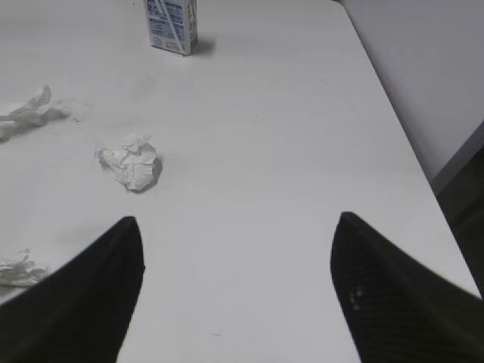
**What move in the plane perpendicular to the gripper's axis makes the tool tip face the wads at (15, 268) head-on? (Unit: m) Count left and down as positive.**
[0.181, 0.128]

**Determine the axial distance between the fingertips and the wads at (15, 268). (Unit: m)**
0.149

